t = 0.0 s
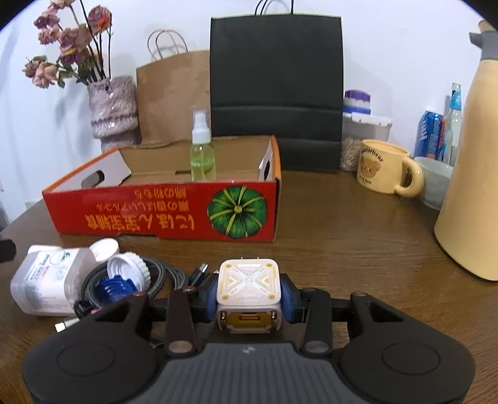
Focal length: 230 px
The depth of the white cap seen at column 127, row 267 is 16.2 cm.
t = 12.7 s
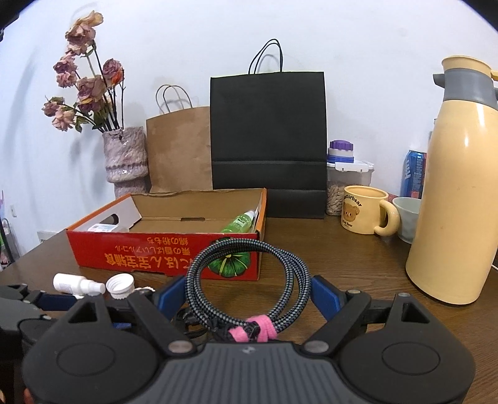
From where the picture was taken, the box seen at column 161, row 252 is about 29.1 cm away.
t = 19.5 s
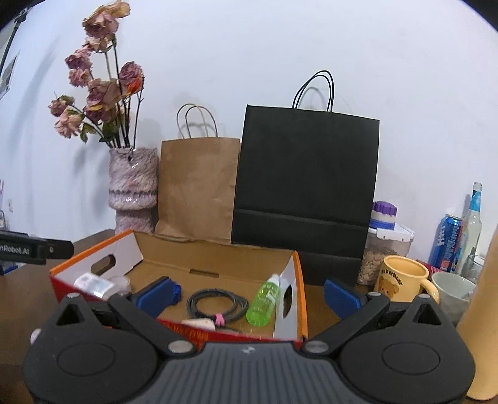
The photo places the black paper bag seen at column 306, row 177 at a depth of 39.4 cm.
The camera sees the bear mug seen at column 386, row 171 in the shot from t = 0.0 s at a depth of 33.3 cm.
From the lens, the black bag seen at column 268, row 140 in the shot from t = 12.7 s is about 46.6 cm away.
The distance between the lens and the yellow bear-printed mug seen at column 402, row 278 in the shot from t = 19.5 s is 31.3 cm.
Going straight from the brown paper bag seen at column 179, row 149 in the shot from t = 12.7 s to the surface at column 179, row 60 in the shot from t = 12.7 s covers 28.1 cm.
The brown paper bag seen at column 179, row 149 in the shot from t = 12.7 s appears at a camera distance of 55.2 cm.
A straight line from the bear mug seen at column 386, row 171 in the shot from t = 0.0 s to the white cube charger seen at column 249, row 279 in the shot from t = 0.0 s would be 33.3 cm long.
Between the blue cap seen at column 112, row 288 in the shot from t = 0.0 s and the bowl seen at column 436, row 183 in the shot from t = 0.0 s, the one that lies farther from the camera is the bowl.
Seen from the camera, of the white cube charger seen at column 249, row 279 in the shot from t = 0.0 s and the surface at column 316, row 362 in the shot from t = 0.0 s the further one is the white cube charger seen at column 249, row 279 in the shot from t = 0.0 s.
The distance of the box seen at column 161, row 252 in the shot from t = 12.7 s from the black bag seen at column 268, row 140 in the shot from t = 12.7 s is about 31.7 cm.
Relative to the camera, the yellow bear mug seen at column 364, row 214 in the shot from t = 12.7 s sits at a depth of 39.9 cm.
